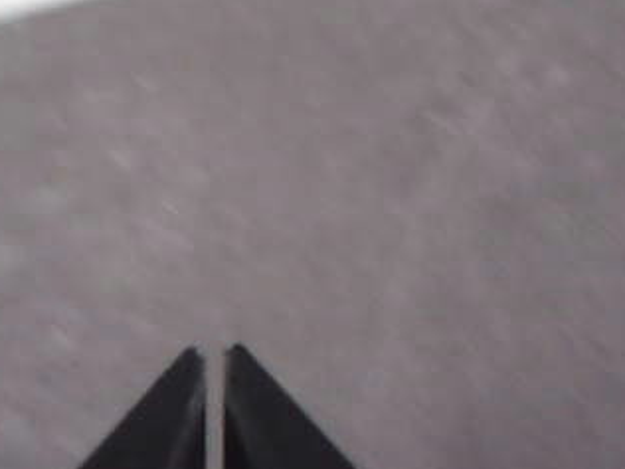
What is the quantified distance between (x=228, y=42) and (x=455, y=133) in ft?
0.623

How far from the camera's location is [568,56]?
46.8cm

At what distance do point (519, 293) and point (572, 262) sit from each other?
0.026 m

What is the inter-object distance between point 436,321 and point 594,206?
0.087m

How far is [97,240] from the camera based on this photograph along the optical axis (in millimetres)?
407

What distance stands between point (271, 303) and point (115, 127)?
18.7 cm

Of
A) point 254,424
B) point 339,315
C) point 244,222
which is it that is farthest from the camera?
point 244,222

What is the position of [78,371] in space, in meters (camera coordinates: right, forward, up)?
(-0.090, 0.340, -0.053)

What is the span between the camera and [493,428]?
0.293 m

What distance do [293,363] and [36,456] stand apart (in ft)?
0.316

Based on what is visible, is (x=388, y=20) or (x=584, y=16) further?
(x=388, y=20)

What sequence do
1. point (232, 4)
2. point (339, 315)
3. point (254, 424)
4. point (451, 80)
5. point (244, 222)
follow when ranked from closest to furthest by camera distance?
point (254, 424)
point (339, 315)
point (244, 222)
point (451, 80)
point (232, 4)

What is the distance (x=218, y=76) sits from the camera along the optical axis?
1.704ft

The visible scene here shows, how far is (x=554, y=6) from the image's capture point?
1.684ft

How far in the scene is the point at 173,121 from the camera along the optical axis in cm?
48.6

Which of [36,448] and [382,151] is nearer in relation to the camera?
[36,448]

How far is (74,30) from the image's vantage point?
0.619m

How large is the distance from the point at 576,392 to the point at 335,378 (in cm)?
7.7

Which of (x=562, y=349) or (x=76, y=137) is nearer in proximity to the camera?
(x=562, y=349)

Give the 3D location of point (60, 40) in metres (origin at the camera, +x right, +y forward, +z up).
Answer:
(-0.178, 0.609, 0.137)

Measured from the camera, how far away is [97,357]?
345 mm

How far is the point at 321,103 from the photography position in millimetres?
472

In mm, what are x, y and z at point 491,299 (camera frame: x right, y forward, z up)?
(64, 337, -23)
